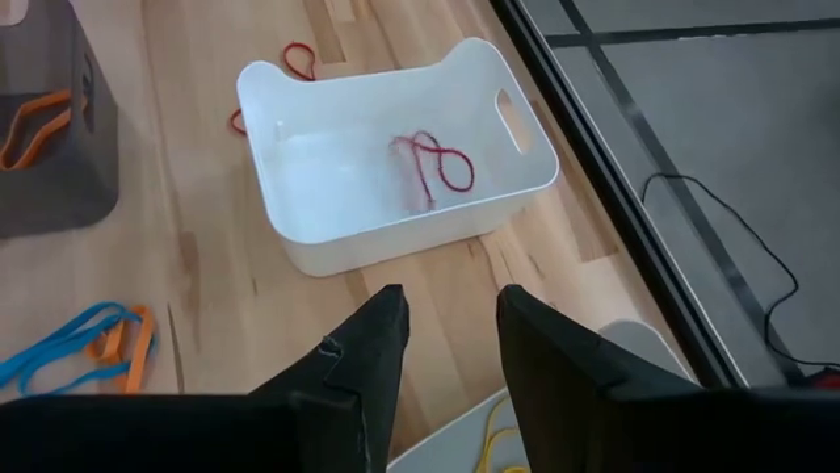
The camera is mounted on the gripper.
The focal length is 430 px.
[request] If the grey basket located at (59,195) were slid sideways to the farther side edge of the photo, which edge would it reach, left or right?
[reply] right
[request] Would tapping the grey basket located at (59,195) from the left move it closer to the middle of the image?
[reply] yes
